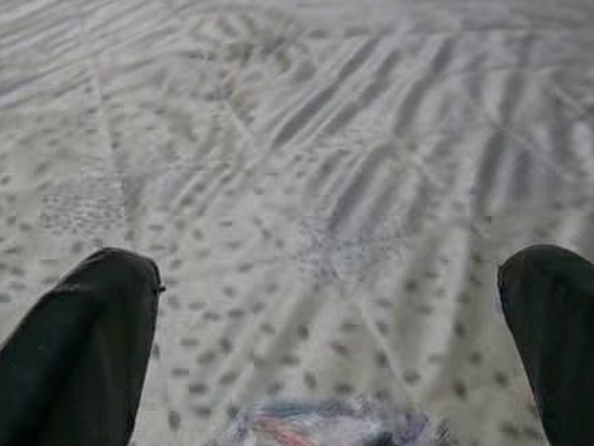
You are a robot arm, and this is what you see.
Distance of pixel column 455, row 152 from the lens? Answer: 0.401m
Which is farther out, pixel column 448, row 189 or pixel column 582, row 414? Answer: pixel column 448, row 189
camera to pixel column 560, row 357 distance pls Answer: 0.082m
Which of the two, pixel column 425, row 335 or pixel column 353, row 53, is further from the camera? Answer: pixel column 353, row 53
